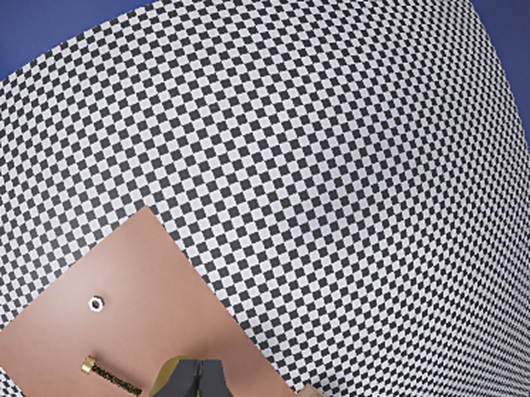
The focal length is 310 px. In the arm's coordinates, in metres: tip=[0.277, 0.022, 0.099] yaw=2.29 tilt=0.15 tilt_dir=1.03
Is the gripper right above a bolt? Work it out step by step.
Bolt: pixel (124, 384)
Spot straight below the gripper: (202, 291)
Offset right in the image: about -0.081 m
Offset up in the image: about -0.097 m
Image right, in the arm's axes = (cos(yaw), sin(yaw)) = (cos(2.29), sin(2.29)) = (-0.659, 0.752)
Image up, in the arm's axes = (-sin(yaw), cos(yaw)) = (-0.752, -0.659)
Move = offset right * image right + offset up * image up = -0.081 * (-0.659, 0.752) + (-0.097) * (-0.752, -0.659) = (0.126, 0.003) m
New position = tip + move = (0.277, 0.022) + (0.126, 0.003) = (0.403, 0.025) m
Distance to move = sqrt(0.126^2 + 0.003^2) = 0.126 m
Lined up (within 0.02 m)? 0.126 >= 0.02, so no
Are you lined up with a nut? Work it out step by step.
Nut: pixel (94, 306)
Spot straight below the gripper: (202, 291)
Offset right in the image: about -0.104 m
Offset up in the image: about -0.015 m
Image right, in the arm's axes = (cos(yaw), sin(yaw)) = (cos(2.29), sin(2.29)) = (-0.659, 0.752)
Image up, in the arm's axes = (-sin(yaw), cos(yaw)) = (-0.752, -0.659)
Move = offset right * image right + offset up * image up = -0.104 * (-0.659, 0.752) + (-0.015) * (-0.752, -0.659) = (0.080, -0.068) m
New position = tip + move = (0.277, 0.022) + (0.080, -0.068) = (0.357, -0.046) m
Distance to move = sqrt(0.080^2 + (-0.068)^2) = 0.105 m
Lined up (within 0.02 m)? 0.105 >= 0.02, so no
